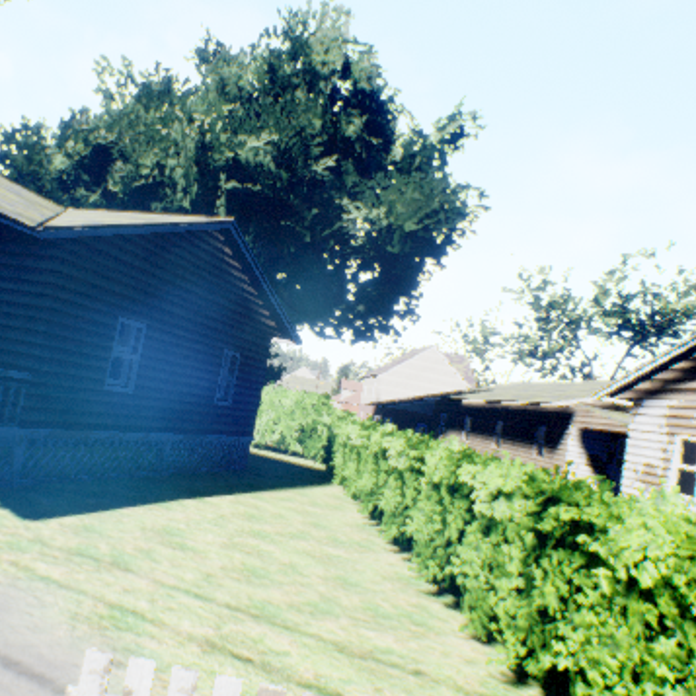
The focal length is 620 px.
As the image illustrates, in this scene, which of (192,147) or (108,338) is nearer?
(108,338)

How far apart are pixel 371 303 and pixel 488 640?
35.7 meters

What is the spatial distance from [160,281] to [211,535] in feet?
20.5

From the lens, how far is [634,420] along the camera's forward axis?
65.7 feet

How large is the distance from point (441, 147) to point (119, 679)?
4826 cm

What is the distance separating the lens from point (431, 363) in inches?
2821

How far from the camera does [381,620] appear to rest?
323 inches

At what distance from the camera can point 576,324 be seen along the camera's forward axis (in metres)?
55.2

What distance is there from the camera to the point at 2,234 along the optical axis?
10619 mm

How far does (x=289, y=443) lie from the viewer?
29.1 meters

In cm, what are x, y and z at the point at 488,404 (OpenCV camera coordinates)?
(785, 324, 3853)

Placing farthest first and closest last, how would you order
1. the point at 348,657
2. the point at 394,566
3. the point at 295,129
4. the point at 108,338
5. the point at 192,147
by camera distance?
1. the point at 295,129
2. the point at 192,147
3. the point at 108,338
4. the point at 394,566
5. the point at 348,657

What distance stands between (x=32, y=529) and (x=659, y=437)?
16507mm

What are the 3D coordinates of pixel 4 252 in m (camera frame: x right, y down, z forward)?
(-6.71, -1.88, 11.21)

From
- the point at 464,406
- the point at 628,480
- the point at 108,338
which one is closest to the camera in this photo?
the point at 108,338

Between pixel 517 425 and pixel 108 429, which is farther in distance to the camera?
pixel 517 425

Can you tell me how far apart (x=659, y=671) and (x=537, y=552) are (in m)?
2.44

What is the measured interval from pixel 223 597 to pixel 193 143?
32.8 meters

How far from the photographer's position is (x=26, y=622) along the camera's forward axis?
18.1 ft

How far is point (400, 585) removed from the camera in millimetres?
10181

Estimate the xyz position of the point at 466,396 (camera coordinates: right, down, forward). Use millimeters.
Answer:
(6915, 2912, 40069)

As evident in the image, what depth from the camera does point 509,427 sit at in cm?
3499

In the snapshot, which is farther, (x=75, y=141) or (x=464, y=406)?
(x=464, y=406)
